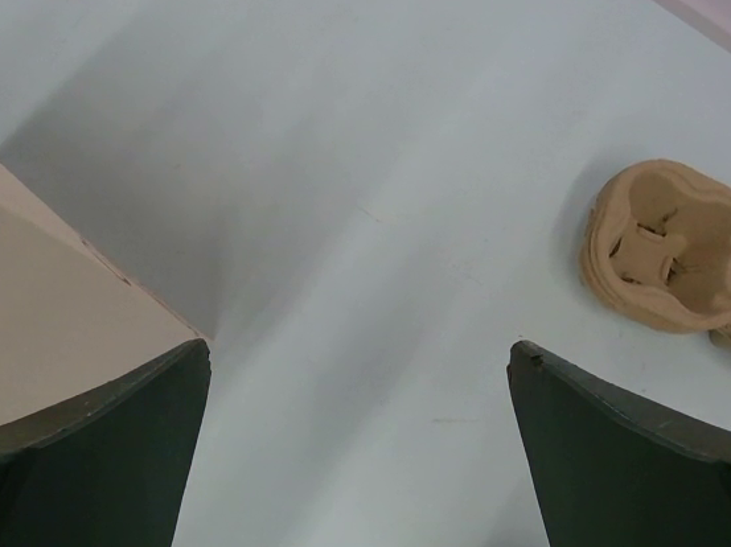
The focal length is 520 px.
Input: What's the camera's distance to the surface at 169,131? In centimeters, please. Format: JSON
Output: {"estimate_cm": 38.7}
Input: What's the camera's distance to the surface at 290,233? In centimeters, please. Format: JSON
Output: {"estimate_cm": 37.7}
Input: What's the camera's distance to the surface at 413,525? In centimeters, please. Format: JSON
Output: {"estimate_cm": 33.7}
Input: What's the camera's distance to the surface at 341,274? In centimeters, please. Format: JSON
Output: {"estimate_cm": 37.3}
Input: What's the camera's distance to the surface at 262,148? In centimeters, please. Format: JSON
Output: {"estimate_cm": 39.0}
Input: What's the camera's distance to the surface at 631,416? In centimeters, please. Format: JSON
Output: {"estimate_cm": 8.9}
